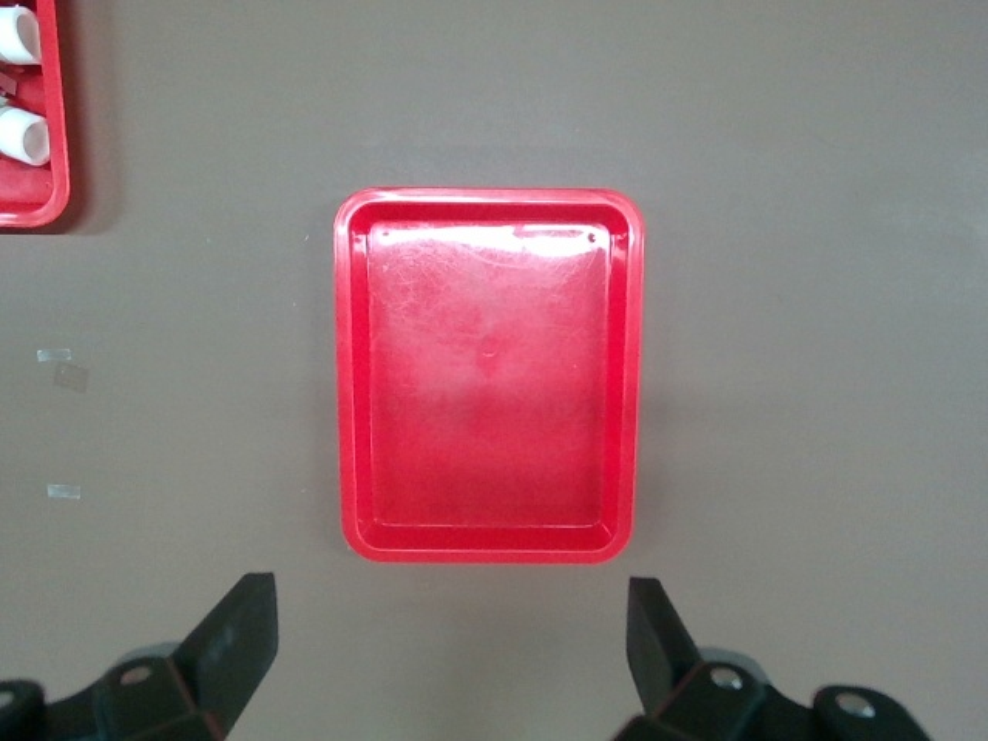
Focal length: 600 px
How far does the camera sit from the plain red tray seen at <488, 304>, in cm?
54.3
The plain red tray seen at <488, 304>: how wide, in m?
0.262
